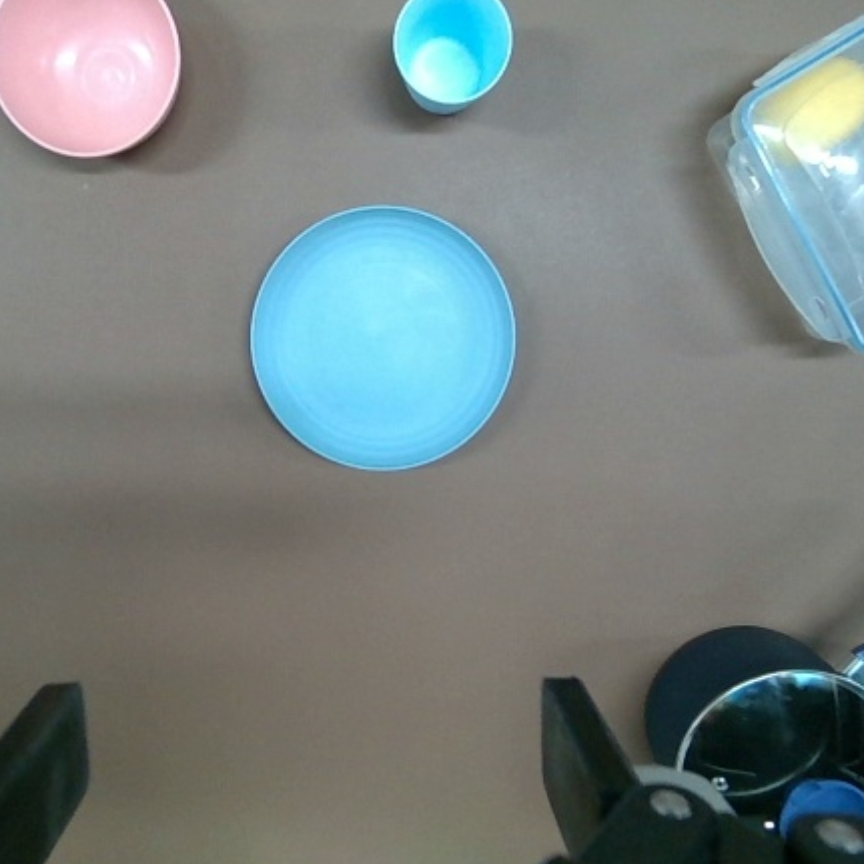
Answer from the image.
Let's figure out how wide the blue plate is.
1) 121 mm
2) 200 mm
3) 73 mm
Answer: 2) 200 mm
